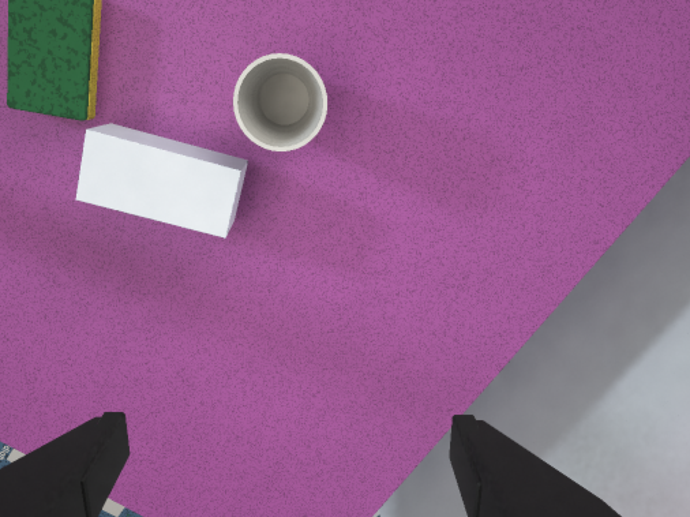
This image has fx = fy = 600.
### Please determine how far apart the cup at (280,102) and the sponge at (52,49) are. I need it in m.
Around 0.177 m

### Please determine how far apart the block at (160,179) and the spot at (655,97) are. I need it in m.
Around 0.409 m

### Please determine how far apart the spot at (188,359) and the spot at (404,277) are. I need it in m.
Around 0.216 m

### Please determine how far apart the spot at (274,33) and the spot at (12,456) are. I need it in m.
Around 1.459 m

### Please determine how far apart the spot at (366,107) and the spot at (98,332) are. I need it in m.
Around 0.316 m

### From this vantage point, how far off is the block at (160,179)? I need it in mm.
Around 451 mm

